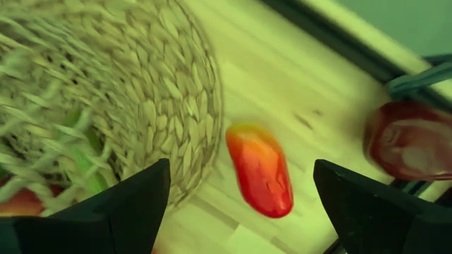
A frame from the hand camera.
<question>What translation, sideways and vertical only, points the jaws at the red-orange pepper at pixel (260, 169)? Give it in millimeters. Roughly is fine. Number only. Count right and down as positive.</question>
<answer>27, 72</answer>
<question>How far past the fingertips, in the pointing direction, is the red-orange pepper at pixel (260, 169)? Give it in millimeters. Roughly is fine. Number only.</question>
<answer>118</answer>
